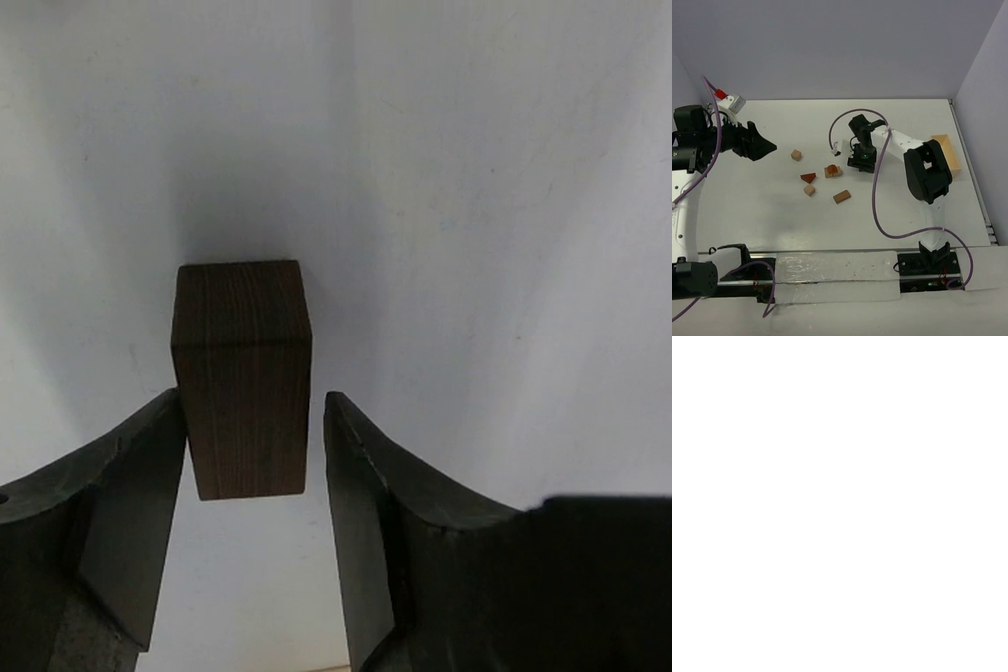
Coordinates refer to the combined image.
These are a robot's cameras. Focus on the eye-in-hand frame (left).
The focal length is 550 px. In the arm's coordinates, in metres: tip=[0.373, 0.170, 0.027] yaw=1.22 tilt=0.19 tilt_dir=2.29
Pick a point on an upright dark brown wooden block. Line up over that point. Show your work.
Upright dark brown wooden block: pixel (244, 376)
Spot straight below the gripper: (253, 401)
Error right in the image ≈ -0.003 m
Error up in the image ≈ 0.028 m
Image right, in the arm's axes = (cos(yaw), sin(yaw)) = (cos(1.22), sin(1.22)) = (0.344, 0.939)
Image up, in the arm's axes = (-sin(yaw), cos(yaw)) = (-0.939, 0.344)
Move = error right * image right + error up * image up = -0.003 * (0.344, 0.939) + 0.028 * (-0.939, 0.344) = (-0.027, 0.007) m
New position = tip + move = (0.373, 0.170) + (-0.027, 0.007) = (0.346, 0.177) m
Distance to move = sqrt((-0.027)^2 + 0.007^2) = 0.028 m
Already lined up (within 0.02 m)? 0.028 >= 0.02, so no
